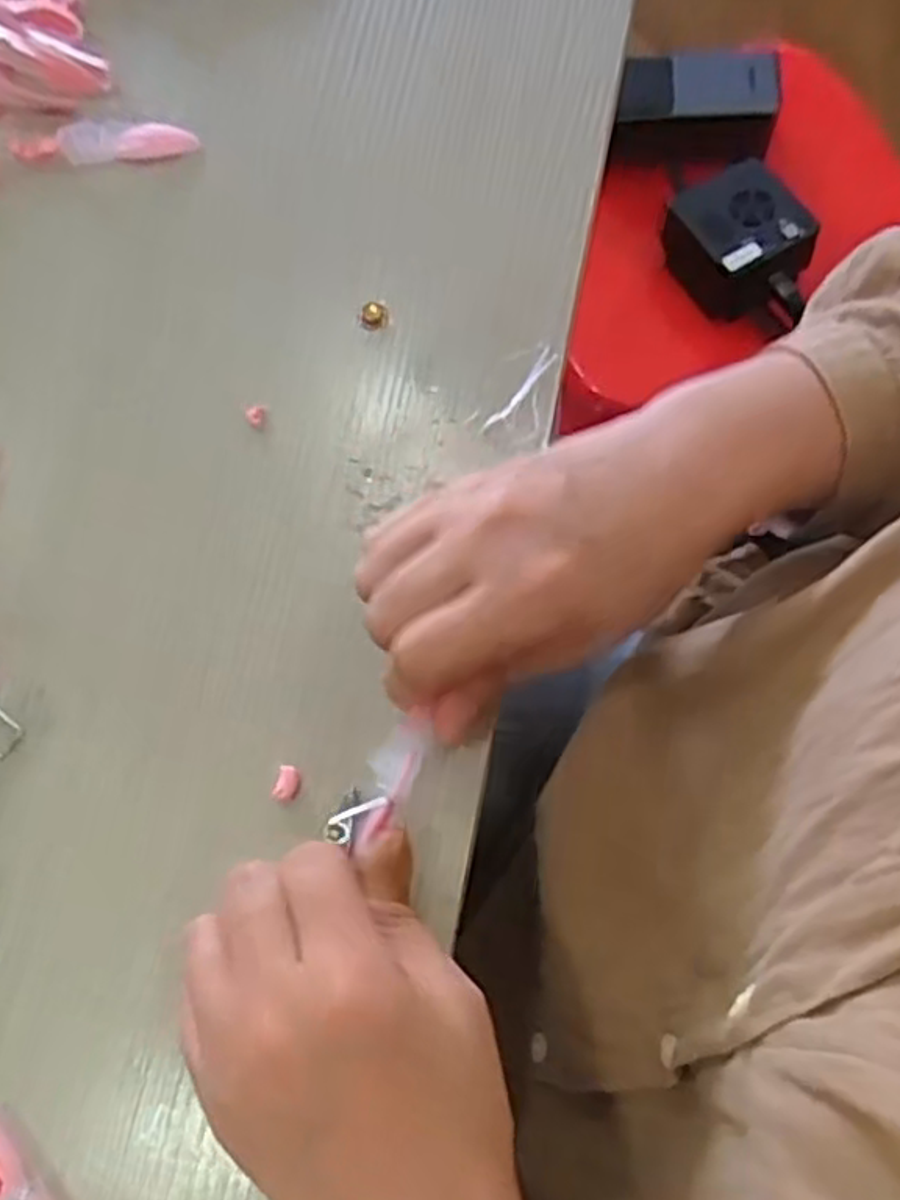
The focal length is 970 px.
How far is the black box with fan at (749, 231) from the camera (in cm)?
65.8
